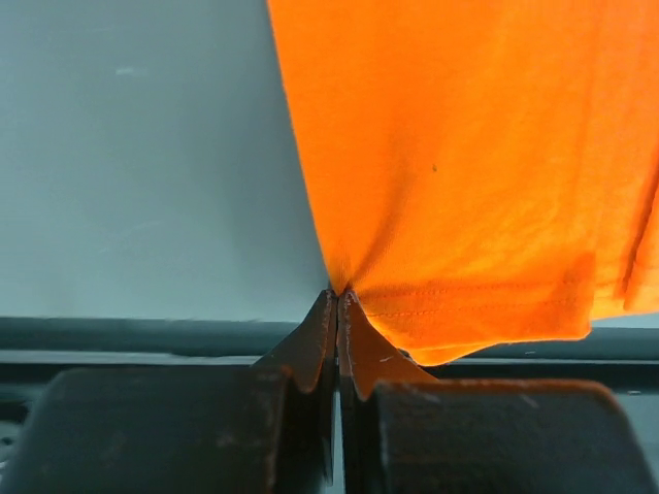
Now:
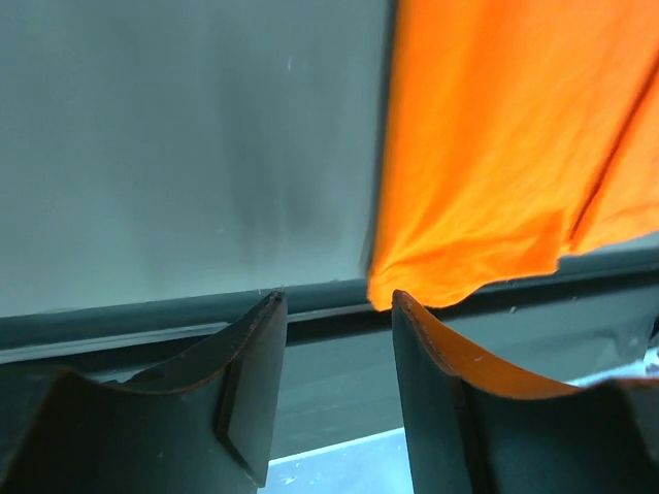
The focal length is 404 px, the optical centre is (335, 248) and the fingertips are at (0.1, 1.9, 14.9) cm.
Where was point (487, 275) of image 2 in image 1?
[478, 333]
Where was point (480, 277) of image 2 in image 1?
[468, 334]
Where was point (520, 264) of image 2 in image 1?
[528, 322]
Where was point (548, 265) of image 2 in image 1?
[573, 328]
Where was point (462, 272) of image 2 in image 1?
[441, 324]
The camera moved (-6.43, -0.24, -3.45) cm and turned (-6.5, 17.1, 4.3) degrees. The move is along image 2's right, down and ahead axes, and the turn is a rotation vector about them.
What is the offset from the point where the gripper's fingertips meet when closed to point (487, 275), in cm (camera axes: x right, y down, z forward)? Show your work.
In image 1: (478, 333)
Lens distortion: small
Corrected for the turn = (478, 333) rotated by (6.5, -17.1, -4.3) degrees = (354, 277)
Shift in x = 354 − 487 = -133 px
Pixels from centre = 354 − 335 = 19 px
Depth = (focal length × move right − pixels from centre × move ahead) / shift = (404 × (-6.43) − 19 × (-3.45)) / (-133) = (-2597.72 − (-65.55)) / (-133) = -2532.17 / (-133) = 19.0 cm
Right of the camera = (x − centre x) × depth / focal length = (487 − 335) × 19.0 / 404 = 7.1 cm
Down from the camera = (y − centre y) × depth / focal length = (275 − 248) × 19.0 / 404 = 1.3 cm
Offset = (right, down, depth) − fingertips = (7.1, 1.3, 19.0) − (0.1, 1.9, 14.9) = (7.0, -0.6, 4.1) cm
Would the fingertips close on that exact spot? no
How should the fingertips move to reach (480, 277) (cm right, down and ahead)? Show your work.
In image 1: (468, 334)
Lens distortion: small
Corrected for the turn = (468, 334) rotated by (6.5, -17.1, -4.3) degrees = (346, 278)
Shift in x = 346 − 480 = -134 px
Pixels from centre = 346 − 335 = 11 px
Depth = (focal length × move right − pixels from centre × move ahead) / shift = (404 × (-6.43) − 11 × (-3.45)) / (-134) = (-2597.72 − (-37.95)) / (-134) = -2559.77 / (-134) = 19.1 cm
Right of the camera = (x − centre x) × depth / focal length = (480 − 335) × 19.1 / 404 = 6.9 cm
Down from the camera = (y − centre y) × depth / focal length = (277 − 248) × 19.1 / 404 = 1.4 cm
Offset = (right, down, depth) − fingertips = (6.9, 1.4, 19.1) − (0.1, 1.9, 14.9) = (6.8, -0.5, 4.2) cm
Would the fingertips close on that exact spot? no
